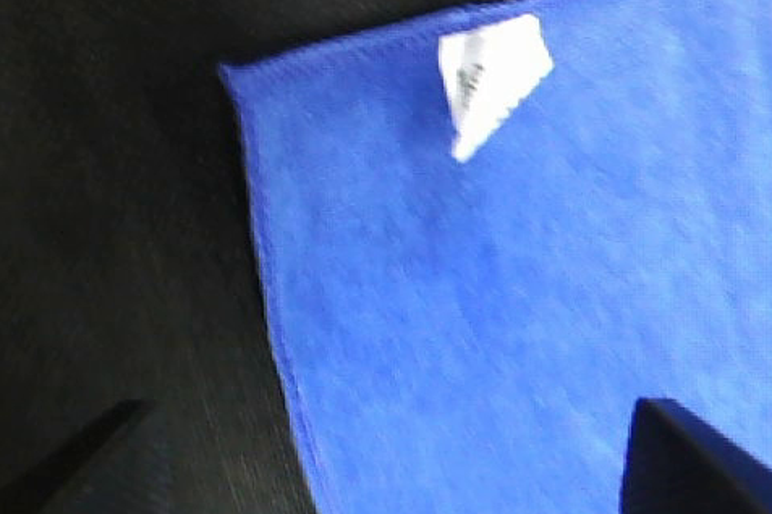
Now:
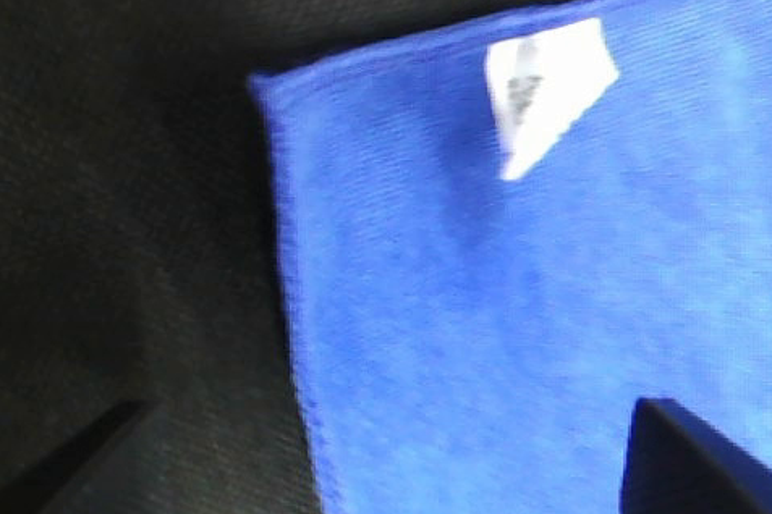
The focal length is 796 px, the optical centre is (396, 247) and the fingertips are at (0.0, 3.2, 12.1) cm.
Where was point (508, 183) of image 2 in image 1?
[462, 164]
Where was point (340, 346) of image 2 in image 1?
[313, 312]
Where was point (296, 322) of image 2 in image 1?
[272, 289]
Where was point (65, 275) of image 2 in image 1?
[68, 247]
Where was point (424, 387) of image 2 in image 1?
[390, 349]
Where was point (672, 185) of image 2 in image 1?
[615, 165]
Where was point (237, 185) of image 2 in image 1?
[217, 166]
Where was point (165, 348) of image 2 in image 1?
[156, 312]
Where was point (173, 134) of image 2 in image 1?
[160, 122]
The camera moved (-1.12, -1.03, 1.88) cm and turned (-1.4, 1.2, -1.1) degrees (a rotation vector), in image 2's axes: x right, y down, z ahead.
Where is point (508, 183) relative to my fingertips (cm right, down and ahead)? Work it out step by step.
In image 1: (462, 164)
Lens distortion: small
Without the rotation = (462, 164) rotated by (1.4, -1.2, 1.1) degrees = (447, 146)
Parallax in x = 447 − 508 = -61 px
Pixels from centre = 447 − 396 = 51 px
Depth = (focal length × move right − pixels from centre × move ahead) ÷ parallax = (796 × (-1.12) − 51 × 1.88) ÷ (-61) = (-891.52 − 95.88) ÷ (-61) = -987.4 ÷ (-61) = 16.2 cm
Right of the camera = (x − centre x) × depth ÷ focal length = (508 − 396) × 16.2 ÷ 796 = 2.3 cm
Down from the camera = (y − centre y) × depth ÷ focal length = (183 − 247) × 16.2 ÷ 796 = -1.3 cm
From the fingertips = (right, down, depth) − fingertips = (2.3, -1.3, 16.2) − (0.0, 3.2, 12.1) = (2.3, -4.5, 4.1) cm
Would the fingertips close on that exact spot? no
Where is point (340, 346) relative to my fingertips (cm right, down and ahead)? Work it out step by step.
In image 1: (313, 312)
Lens distortion: small
Without the rotation = (313, 312) rotated by (1.4, -1.2, 1.1) degrees = (295, 291)
Parallax in y = 291 − 346 = -55 px
Pixels from centre = 291 − 247 = 44 px
Depth = (focal length × move down − pixels from centre × move ahead) ÷ parallax = (796 × (-1.03) − 44 × 1.88) ÷ (-55) = (-819.88 − 82.72) ÷ (-55) = -902.6 ÷ (-55) = 16.4 cm
Right of the camera = (x − centre x) × depth ÷ focal length = (340 − 396) × 16.4 ÷ 796 = -1.2 cm
Down from the camera = (y − centre y) × depth ÷ focal length = (346 − 247) × 16.4 ÷ 796 = 2.0 cm
From the fingertips = (right, down, depth) − fingertips = (-1.2, 2.0, 16.4) − (0.0, 3.2, 12.1) = (-1.2, -1.2, 4.3) cm
Would the fingertips close on that exact spot? no
